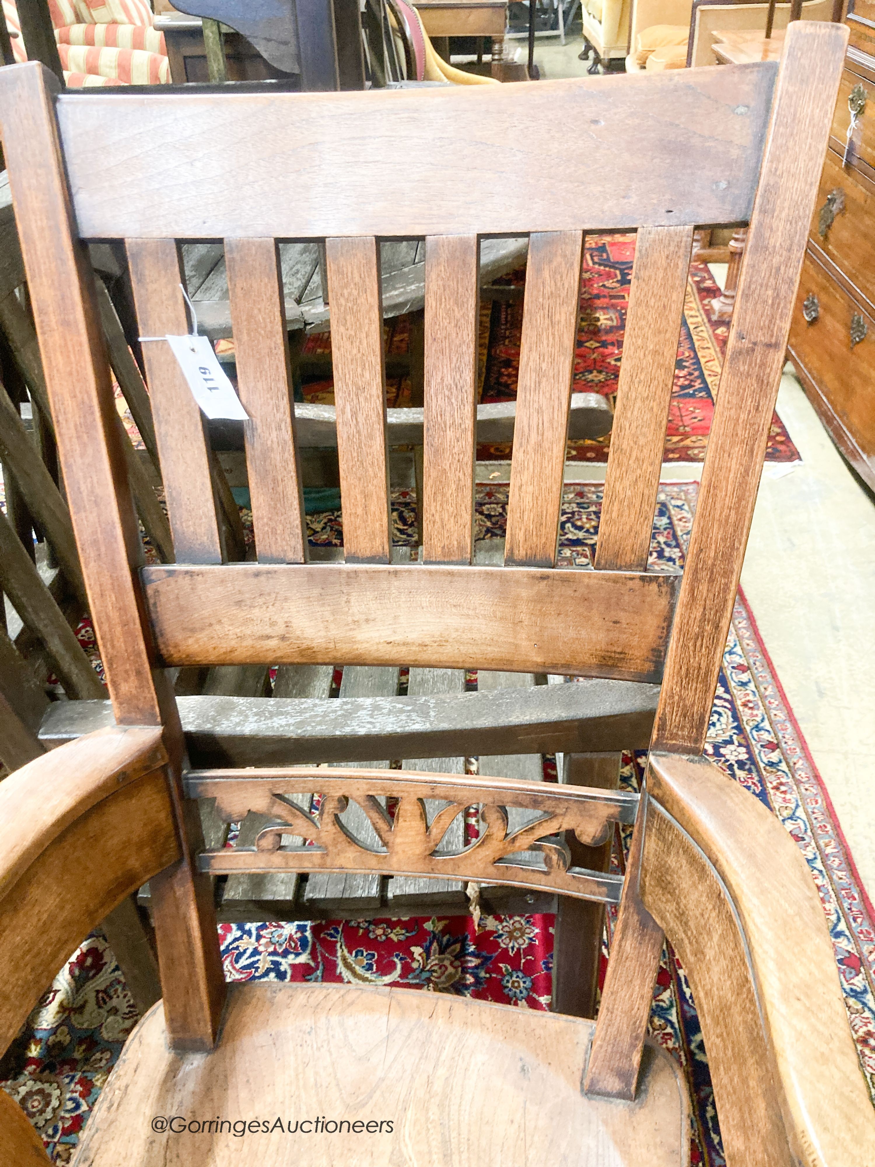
The z-distance from the camera to the carved wood scroll is 958 millimeters.
From the viewpoint of this photo, the dark wood panel near x=425, y=155 is 789 millimeters away.
The white paper tag near x=207, y=377 is at a depth of 844 millimeters.
Between the carved wood scroll near x=413, y=826 and pixel x=15, y=134, the distance is 561 millimeters.
